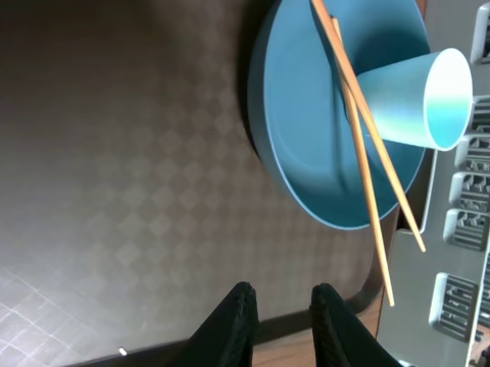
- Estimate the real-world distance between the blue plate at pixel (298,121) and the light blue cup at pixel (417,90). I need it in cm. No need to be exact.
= 9
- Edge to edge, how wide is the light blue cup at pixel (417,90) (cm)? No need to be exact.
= 8
